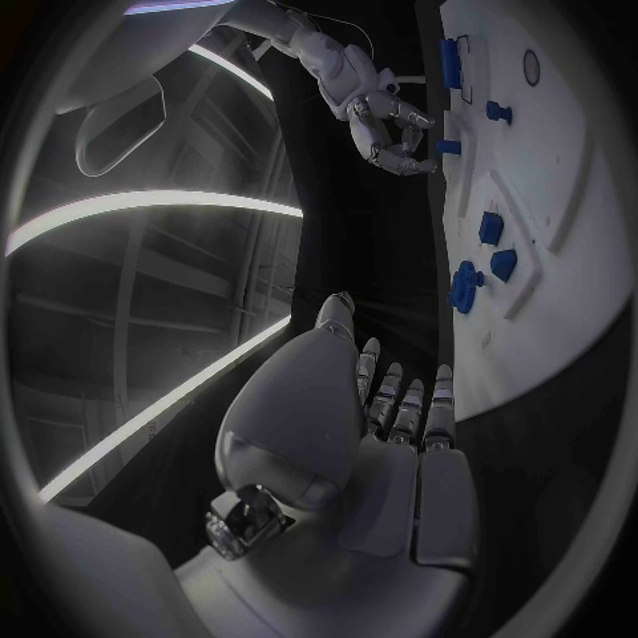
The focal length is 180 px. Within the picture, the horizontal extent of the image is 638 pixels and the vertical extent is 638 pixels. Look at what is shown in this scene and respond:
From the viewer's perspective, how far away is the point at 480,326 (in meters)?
0.160

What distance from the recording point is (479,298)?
0.167 m

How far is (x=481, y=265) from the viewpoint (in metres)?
0.159
